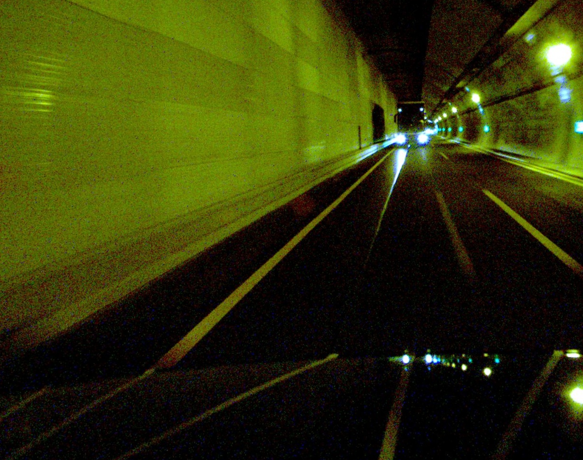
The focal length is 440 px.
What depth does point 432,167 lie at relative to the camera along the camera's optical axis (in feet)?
56.2

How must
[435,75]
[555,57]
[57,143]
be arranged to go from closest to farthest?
[57,143] < [555,57] < [435,75]

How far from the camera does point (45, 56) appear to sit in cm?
509

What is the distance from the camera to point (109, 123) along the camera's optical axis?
602cm

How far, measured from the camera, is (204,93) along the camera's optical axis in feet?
27.1

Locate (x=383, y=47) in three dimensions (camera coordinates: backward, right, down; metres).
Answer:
(-31.36, 6.88, -13.91)

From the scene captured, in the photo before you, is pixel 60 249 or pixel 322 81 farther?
pixel 322 81

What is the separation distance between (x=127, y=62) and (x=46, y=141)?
170 cm

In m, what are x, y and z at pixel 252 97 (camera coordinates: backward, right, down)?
(-10.42, -0.87, -3.07)

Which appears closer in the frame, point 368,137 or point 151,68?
point 151,68

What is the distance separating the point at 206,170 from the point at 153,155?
158 cm

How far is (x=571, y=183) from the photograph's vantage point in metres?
10.4

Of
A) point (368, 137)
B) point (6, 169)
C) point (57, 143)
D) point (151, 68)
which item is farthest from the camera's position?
point (368, 137)

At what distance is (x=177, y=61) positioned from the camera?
7389 millimetres

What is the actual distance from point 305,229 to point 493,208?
12.3 ft

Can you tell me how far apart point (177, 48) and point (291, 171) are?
6406mm

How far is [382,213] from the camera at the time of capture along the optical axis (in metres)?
8.75

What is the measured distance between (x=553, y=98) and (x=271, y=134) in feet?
36.7

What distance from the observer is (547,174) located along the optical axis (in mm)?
12492

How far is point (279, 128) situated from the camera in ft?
40.3

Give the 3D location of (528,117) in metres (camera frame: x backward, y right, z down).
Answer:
(-18.78, 11.48, -5.20)

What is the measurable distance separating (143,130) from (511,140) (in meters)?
21.8

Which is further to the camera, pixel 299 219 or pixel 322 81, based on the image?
pixel 322 81
